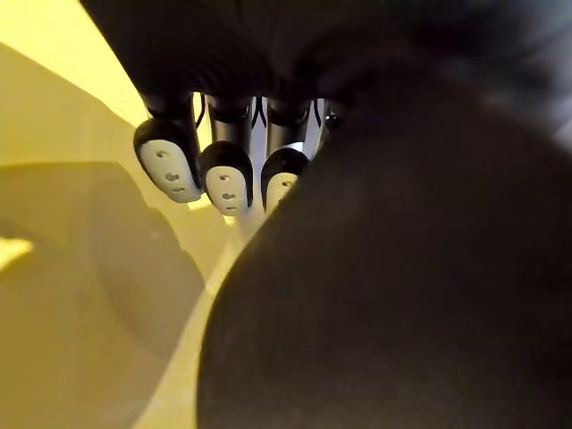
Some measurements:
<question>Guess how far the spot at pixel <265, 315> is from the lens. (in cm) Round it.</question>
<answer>6 cm from the camera.</answer>
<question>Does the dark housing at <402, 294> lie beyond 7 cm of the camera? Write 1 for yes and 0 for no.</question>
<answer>0</answer>
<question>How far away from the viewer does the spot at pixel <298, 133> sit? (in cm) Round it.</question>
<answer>Depth: 10 cm.</answer>
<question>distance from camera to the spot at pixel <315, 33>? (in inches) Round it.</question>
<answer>The camera is 2 in from the spot at pixel <315, 33>.</answer>
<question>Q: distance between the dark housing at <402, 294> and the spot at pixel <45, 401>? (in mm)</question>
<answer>I get 183 mm.</answer>
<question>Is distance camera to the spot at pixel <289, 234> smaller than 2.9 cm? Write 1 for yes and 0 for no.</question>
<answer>0</answer>
